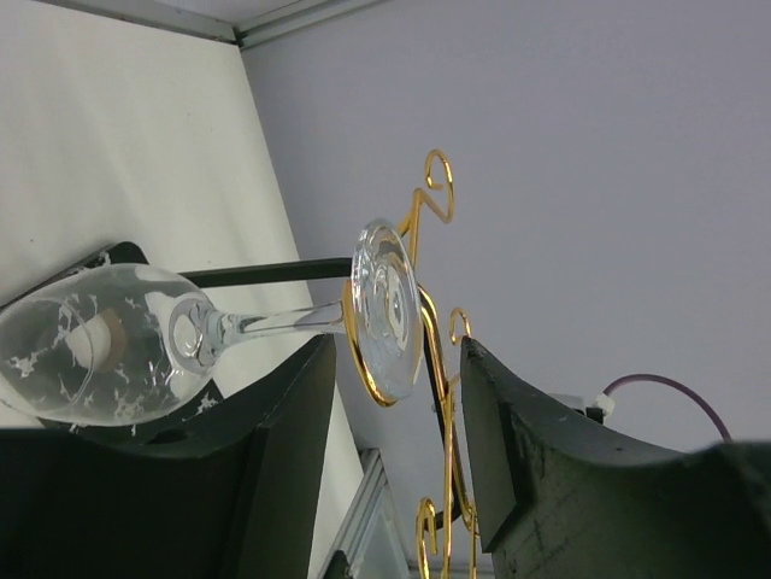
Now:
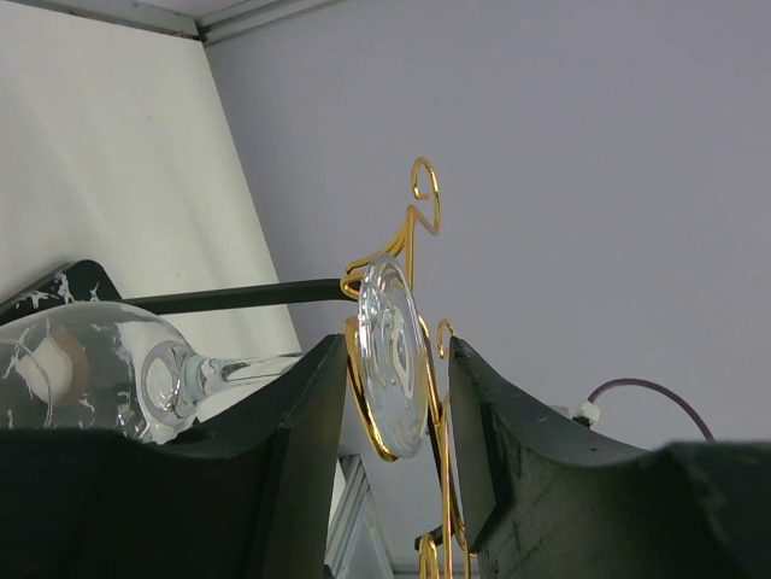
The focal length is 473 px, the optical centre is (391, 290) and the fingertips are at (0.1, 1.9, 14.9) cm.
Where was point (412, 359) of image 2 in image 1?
[407, 312]
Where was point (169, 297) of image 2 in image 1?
[197, 273]
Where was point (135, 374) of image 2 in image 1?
[162, 329]
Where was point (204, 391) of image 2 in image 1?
[223, 342]
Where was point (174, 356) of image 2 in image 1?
[197, 310]
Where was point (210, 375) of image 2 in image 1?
[228, 328]
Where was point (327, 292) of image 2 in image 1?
[341, 270]
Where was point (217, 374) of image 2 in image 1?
[235, 327]
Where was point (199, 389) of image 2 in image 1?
[219, 339]
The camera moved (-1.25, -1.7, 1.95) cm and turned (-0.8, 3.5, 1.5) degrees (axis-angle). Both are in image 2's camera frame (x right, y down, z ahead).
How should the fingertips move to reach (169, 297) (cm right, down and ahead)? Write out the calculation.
Match in image 1: (197, 273)
Lens distortion: small
With the camera's turn undone = (197, 273) rotated by (0.8, -3.5, -1.5) degrees = (162, 271)
Disparity in y = 271 - 297 = -26 px
Pixels from centre = 271 - 290 = -19 px
Depth = (focal length · move down - pixels from centre · move ahead) / disparity = (473 · (-1.7) - (-19) · 1.95) / (-26) = (-804.1 - (-37.05)) / (-26) = -767.05 / (-26) = 29.5 cm
Right of the camera ≈ -14.0 cm
Down from the camera ≈ 0.4 cm
From the fingertips = (right, down, depth) - fingertips = (-14.0, 0.4, 29.5) - (0.1, 1.9, 14.9) = (-14.1, -1.5, 14.6) cm
Between the fingers? no
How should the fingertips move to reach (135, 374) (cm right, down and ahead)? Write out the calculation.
Match in image 1: (162, 329)
Lens distortion: small
With the camera's turn undone = (162, 329) rotated by (0.8, -3.5, -1.5) degrees = (127, 330)
Disparity in y = 330 - 374 = -44 px
Pixels from centre = 330 - 290 = 40 px
Depth = (focal length · move down - pixels from centre · move ahead) / disparity = (473 · (-1.7) - 40 · 1.95) / (-44) = (-804.1 - 78) / (-44) = -882.1 / (-44) = 20.0 cm
Right of the camera ≈ -11.0 cm
Down from the camera ≈ 3.6 cm
From the fingertips = (right, down, depth) - fingertips = (-11.0, 3.6, 20.0) - (0.1, 1.9, 14.9) = (-11.1, 1.7, 5.1) cm
Between the fingers? no
